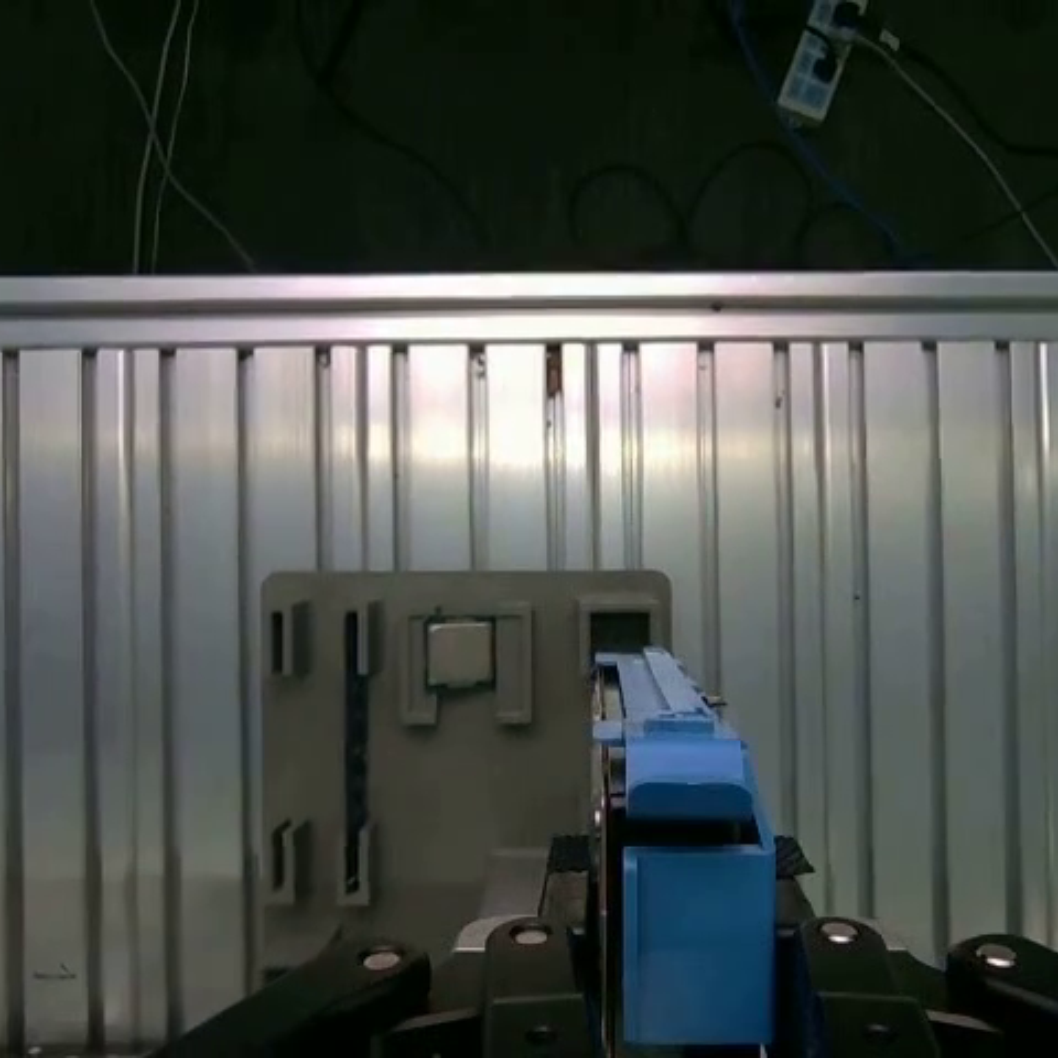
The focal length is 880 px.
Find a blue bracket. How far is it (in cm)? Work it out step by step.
Pixel: (697, 902)
Edge pixels: (621, 855), (773, 839)
Size in the image = sqrt((773 - 621)^2 + (855 - 839)^2) = 153 px
Real size ≈ 2.1 cm
Distance = focal length * real size / size in the image = 880 * 2.1 / 153 = 12.1 cm
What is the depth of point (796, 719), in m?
0.460
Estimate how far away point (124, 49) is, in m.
1.288
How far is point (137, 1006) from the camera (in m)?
0.443
